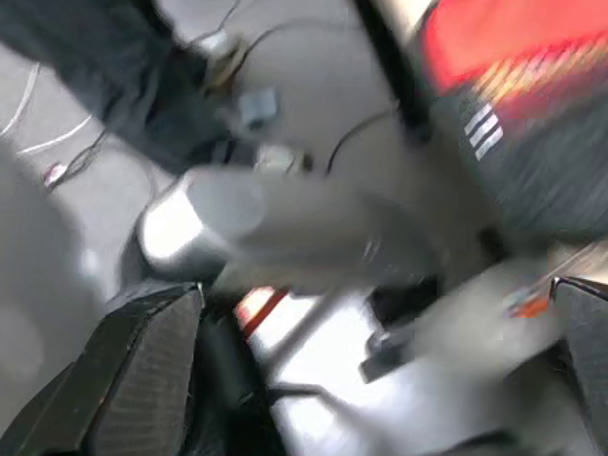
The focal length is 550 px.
point (340,427) camera distance (mm):
1045
point (434,58) or point (39,435) nearer camera:
point (39,435)
depth to point (398,412) (mm):
1009
point (123,266) camera range (mm):
358
depth reading for point (93,351) (mm):
75
Euclidean distance point (93,351) to point (398,412) (mm):
1013
point (256,145) distance from lens (mm):
1151
dist point (434,58) to point (123,266) (mm):
237
